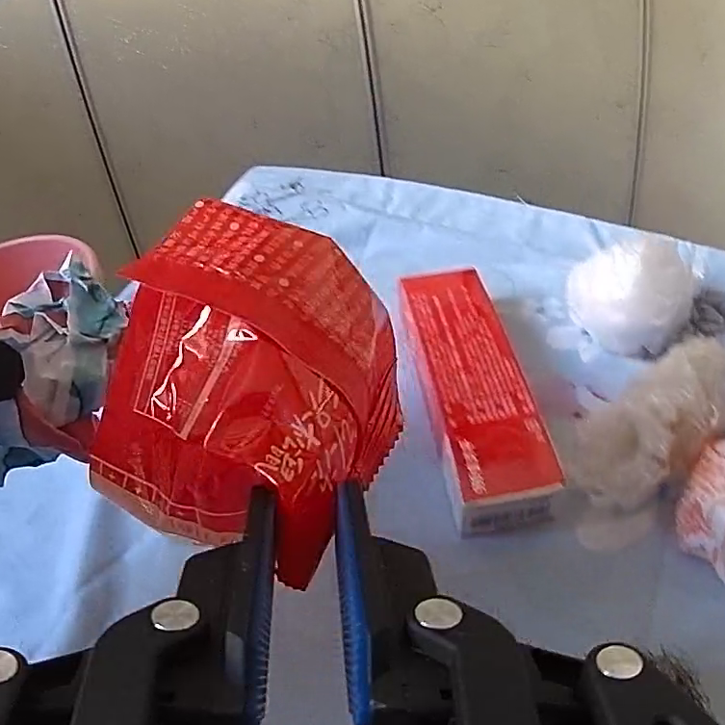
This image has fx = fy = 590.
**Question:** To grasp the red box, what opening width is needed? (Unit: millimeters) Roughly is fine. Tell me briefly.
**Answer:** Something like 44 millimeters.

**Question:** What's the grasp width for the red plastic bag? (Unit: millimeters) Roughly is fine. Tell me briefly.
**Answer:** Best guess: 76 millimeters.

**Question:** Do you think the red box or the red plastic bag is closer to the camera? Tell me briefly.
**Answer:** Looks like the red plastic bag.

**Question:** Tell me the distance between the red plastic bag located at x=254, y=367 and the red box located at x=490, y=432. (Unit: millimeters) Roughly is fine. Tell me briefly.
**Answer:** Just about 125 millimeters.

